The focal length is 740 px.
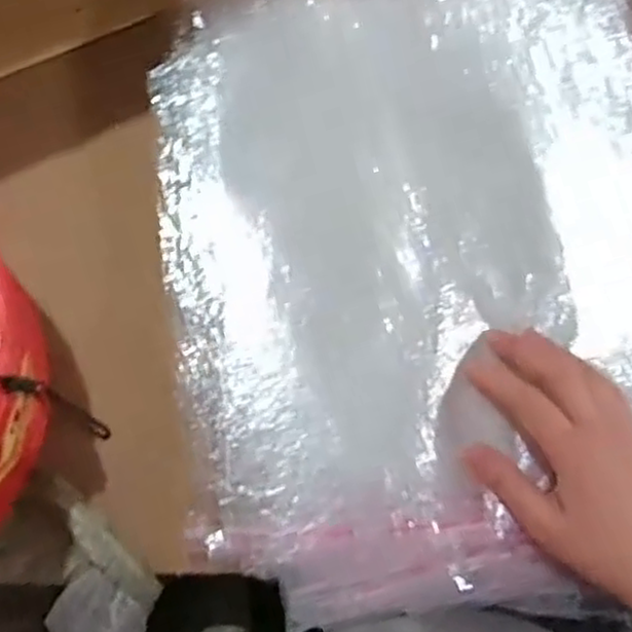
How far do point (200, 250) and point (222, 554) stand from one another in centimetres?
18.8

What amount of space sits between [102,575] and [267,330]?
176mm

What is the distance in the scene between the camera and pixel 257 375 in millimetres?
468

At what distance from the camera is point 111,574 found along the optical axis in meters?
0.444

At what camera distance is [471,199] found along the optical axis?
0.536 metres

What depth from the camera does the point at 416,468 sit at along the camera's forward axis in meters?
0.473

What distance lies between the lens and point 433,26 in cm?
56.4

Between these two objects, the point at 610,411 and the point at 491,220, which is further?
the point at 491,220

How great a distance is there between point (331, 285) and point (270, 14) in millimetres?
206

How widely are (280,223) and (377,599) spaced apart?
236 millimetres

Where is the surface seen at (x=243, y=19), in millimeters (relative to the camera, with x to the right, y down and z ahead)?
(-53, -216, 518)

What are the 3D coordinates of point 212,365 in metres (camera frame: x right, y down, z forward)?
(-0.066, 0.030, 0.467)

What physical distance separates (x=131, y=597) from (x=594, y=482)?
283mm

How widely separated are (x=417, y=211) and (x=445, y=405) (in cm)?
13.4

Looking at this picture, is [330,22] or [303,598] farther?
[330,22]

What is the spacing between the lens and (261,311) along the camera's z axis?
47.8cm

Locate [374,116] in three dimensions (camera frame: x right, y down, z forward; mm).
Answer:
(41, -145, 531)

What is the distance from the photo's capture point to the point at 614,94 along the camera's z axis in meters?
0.571

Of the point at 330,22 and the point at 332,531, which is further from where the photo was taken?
the point at 330,22

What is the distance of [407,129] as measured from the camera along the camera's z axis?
53.6 cm

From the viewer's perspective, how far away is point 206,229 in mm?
487
